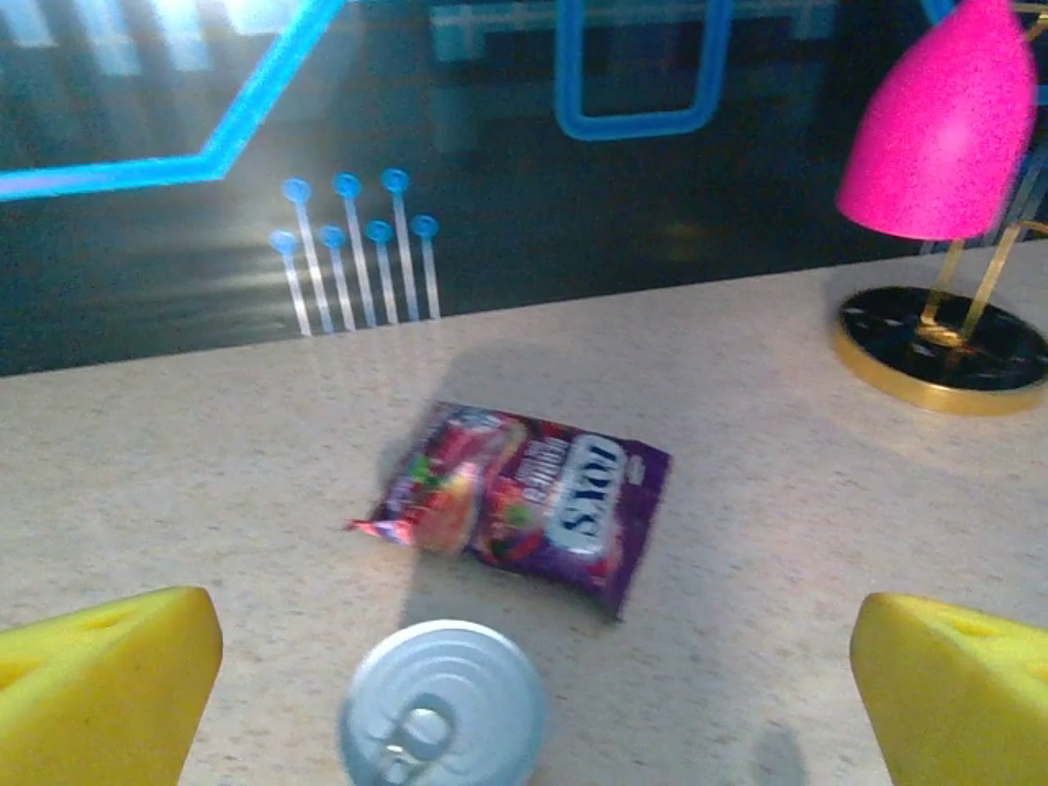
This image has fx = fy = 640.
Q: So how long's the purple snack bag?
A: 150mm
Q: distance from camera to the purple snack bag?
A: 348mm
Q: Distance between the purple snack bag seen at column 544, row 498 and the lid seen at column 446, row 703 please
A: 133mm
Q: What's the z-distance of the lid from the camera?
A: 236mm
